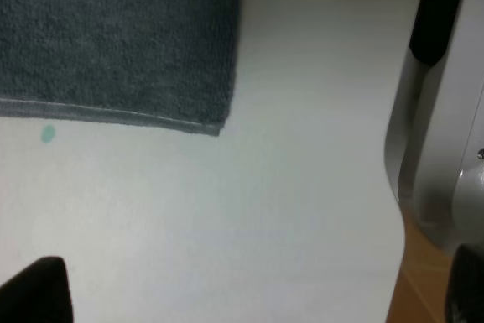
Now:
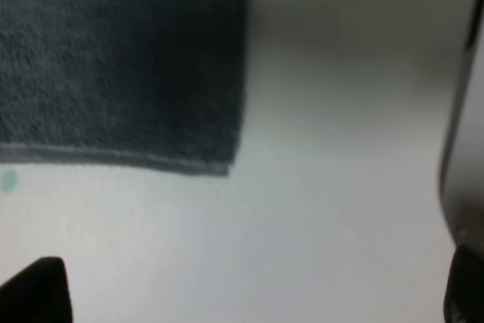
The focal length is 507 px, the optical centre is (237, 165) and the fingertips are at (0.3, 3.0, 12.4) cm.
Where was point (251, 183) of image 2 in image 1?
[239, 144]
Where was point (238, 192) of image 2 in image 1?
[229, 151]
